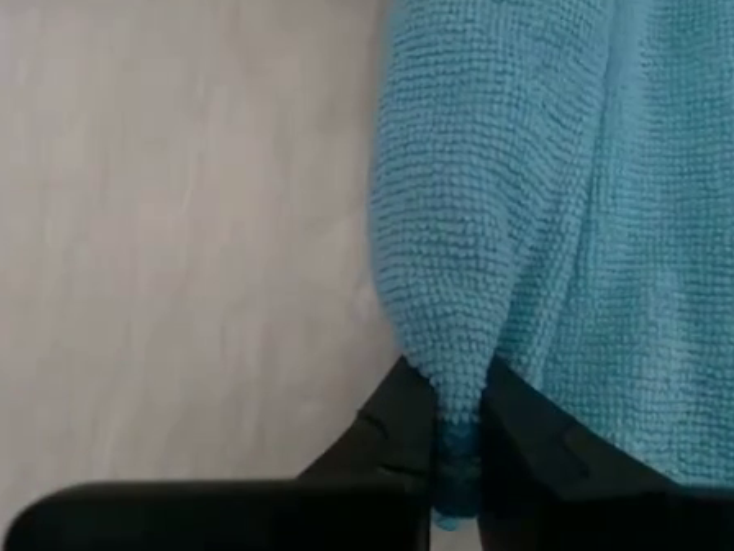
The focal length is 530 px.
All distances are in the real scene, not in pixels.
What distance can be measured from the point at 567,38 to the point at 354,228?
0.057 meters

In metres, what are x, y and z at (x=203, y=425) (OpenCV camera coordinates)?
(-0.032, 0.030, 0.107)

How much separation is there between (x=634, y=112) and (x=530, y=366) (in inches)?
2.41

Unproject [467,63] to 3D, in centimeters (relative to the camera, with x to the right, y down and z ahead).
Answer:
(1.9, -4.0, 9.8)

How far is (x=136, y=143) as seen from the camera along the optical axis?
11.7 centimetres

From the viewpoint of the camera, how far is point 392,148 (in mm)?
101

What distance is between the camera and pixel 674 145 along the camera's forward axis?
111 millimetres

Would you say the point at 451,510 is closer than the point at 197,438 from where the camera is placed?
Yes

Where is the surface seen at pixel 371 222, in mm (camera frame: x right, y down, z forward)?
(1, -10, 102)

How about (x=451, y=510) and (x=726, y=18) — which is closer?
(x=451, y=510)

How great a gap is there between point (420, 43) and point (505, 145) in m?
0.026

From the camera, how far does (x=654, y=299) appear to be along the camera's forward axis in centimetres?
10.5

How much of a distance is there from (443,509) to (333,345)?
0.038m

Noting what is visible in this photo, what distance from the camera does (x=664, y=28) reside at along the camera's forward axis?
0.115 m

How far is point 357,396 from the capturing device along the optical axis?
0.106 m

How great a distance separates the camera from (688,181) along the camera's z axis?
109 mm

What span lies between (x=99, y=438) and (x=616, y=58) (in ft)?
0.443

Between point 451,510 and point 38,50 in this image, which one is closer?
point 451,510

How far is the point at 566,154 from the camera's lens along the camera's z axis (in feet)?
0.344

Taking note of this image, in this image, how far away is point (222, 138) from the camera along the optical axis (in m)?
0.115

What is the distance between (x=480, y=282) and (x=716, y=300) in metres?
0.053
